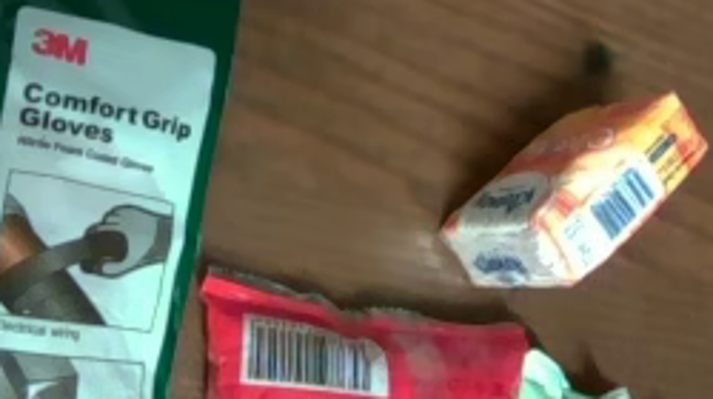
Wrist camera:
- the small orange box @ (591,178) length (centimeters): 8.6
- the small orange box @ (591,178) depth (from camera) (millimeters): 280
